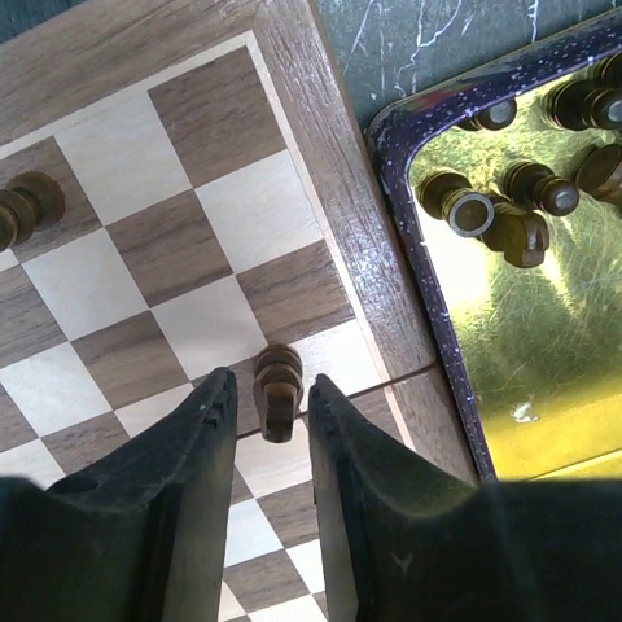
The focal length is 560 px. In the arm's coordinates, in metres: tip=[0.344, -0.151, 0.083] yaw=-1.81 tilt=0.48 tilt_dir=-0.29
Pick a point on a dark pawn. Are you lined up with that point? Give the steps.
Dark pawn: at (538, 191)
Where the gripper would land: (268, 321)
Offset right in the picture: about 0.083 m
Offset up in the picture: about 0.043 m
Picture right, in the arm's axes = (cos(yaw), sin(yaw)) = (cos(-1.81), sin(-1.81)) = (-0.237, -0.972)
Picture up, in the arm's axes = (-sin(yaw), cos(yaw)) = (0.972, -0.237)
Move = offset right * picture right + offset up * picture up = 0.083 * (-0.237, -0.972) + 0.043 * (0.972, -0.237) = (0.022, -0.091) m
Goal = tip + move = (0.344, -0.151) + (0.022, -0.091) = (0.366, -0.242) m
Distance to move = sqrt(0.022^2 + (-0.091)^2) = 0.094 m
Lined up (within 0.02 m)? 0.094 >= 0.02, so no
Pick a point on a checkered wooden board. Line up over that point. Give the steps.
Checkered wooden board: at (43, 344)
Where the gripper would land: (268, 321)
Offset right in the picture: about -0.076 m
Offset up in the picture: about -0.008 m
Picture right, in the arm's axes = (cos(yaw), sin(yaw)) = (cos(-1.81), sin(-1.81)) = (-0.237, -0.972)
Picture up, in the arm's axes = (-sin(yaw), cos(yaw)) = (0.972, -0.237)
Move = offset right * picture right + offset up * picture up = -0.076 * (-0.237, -0.972) + (-0.008) * (0.972, -0.237) = (0.010, 0.076) m
Goal = tip + move = (0.344, -0.151) + (0.010, 0.076) = (0.354, -0.075) m
Distance to move = sqrt(0.010^2 + 0.076^2) = 0.077 m
Lined up already (within 0.02 m)? 0.077 >= 0.02, so no
